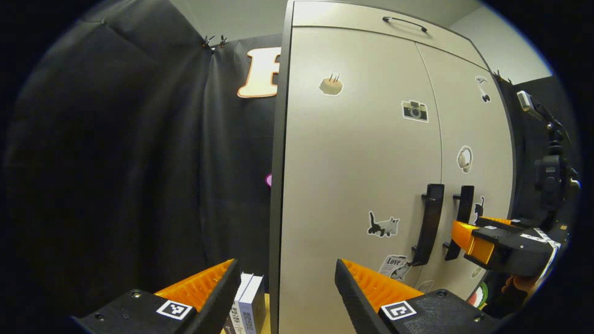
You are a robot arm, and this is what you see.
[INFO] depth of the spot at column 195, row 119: 692mm
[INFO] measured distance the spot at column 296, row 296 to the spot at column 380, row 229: 197mm
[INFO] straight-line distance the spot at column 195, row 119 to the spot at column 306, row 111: 603mm
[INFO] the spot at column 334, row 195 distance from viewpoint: 272mm
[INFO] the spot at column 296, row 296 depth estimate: 271mm
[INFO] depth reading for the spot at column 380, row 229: 262mm
